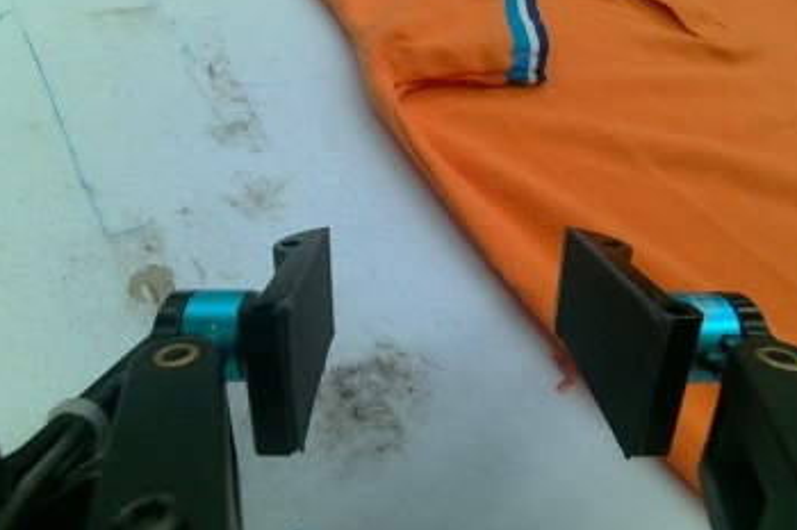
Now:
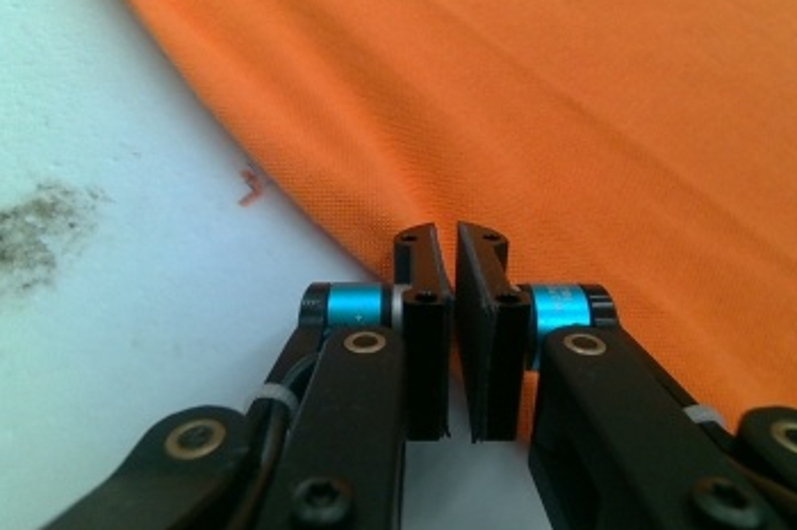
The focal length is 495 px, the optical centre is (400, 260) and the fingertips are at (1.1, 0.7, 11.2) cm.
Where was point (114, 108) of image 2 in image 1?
[429, 270]
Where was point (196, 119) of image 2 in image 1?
[502, 292]
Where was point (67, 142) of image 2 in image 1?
[393, 300]
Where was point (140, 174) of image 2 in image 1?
[461, 343]
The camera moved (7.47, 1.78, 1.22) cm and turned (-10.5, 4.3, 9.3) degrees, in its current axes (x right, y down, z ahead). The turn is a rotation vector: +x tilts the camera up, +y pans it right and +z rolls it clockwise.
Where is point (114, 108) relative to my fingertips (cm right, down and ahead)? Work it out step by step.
Match in image 1: (429, 270)
Lens distortion: small
Without the rotation = (429, 270) rotated by (10.5, -4.3, -9.3) degrees = (386, 177)
Parallax in x = 386 - 114 = 272 px
Pixels from centre = 386 - 400 = -14 px
Depth = (focal length * move right - pixels from centre * move ahead) / parallax = (495 * 7.47 - (-14) * 1.22) / 272 = (3697.65 - (-17.08)) / 272 = 3714.73 / 272 = 13.7 cm
Right of the camera = (x - centre x) * depth / focal length = (114 - 400) * 13.7 / 495 = -7.9 cm
Down from the camera = (y - centre y) * depth / focal length = (108 - 260) * 13.7 / 495 = -4.2 cm
From the fingertips = (right, down, depth) - fingertips = (-7.9, -4.2, 13.7) - (1.1, 0.7, 11.2) = (-9.0, -4.9, 2.5) cm
Between the fingers? no
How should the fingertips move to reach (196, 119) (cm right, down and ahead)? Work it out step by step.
Match in image 1: (502, 292)
Lens distortion: small
Without the rotation = (502, 292) rotated by (10.5, -4.3, -9.3) degrees = (461, 188)
Parallax in x = 461 - 196 = 265 px
Pixels from centre = 461 - 400 = 61 px
Depth = (focal length * move right - pixels from centre * move ahead) / parallax = (495 * 7.47 - 61 * 1.22) / 265 = (3697.65 - 74.42) / 265 = 3623.23 / 265 = 13.7 cm
Right of the camera = (x - centre x) * depth / focal length = (196 - 400) * 13.7 / 495 = -5.6 cm
Down from the camera = (y - centre y) * depth / focal length = (119 - 260) * 13.7 / 495 = -3.9 cm
From the fingertips = (right, down, depth) - fingertips = (-5.6, -3.9, 13.7) - (1.1, 0.7, 11.2) = (-6.7, -4.6, 2.5) cm
Between the fingers? no
